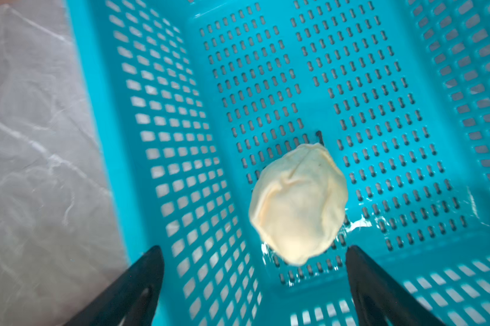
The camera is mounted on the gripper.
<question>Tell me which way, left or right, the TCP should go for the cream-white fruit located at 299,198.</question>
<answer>right</answer>
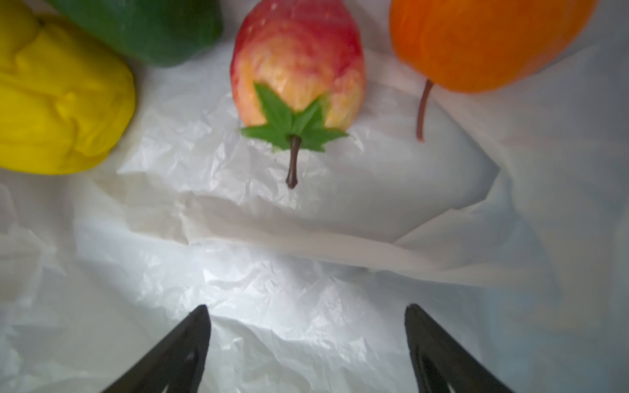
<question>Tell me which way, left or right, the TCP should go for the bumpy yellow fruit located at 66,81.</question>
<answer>left</answer>
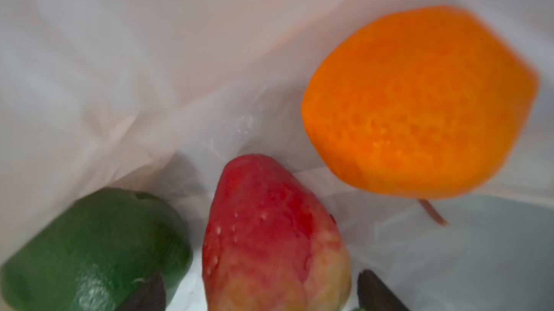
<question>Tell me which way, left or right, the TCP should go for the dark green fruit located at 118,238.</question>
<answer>left</answer>
